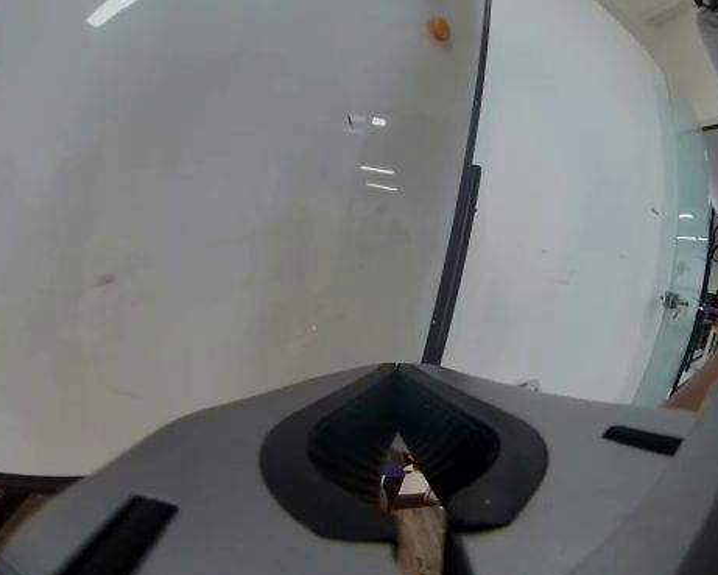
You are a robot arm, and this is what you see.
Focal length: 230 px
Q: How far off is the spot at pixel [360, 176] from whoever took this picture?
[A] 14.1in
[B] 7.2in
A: B
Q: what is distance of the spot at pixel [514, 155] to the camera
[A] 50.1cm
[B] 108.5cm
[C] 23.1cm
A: A
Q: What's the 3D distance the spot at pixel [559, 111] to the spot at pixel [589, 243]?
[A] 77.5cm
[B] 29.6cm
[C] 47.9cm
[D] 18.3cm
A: C
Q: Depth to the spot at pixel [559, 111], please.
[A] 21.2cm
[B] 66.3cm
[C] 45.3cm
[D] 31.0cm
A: C
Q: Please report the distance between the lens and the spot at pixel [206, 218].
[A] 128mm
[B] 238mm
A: A
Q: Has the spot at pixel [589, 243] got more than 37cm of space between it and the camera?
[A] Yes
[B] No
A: A
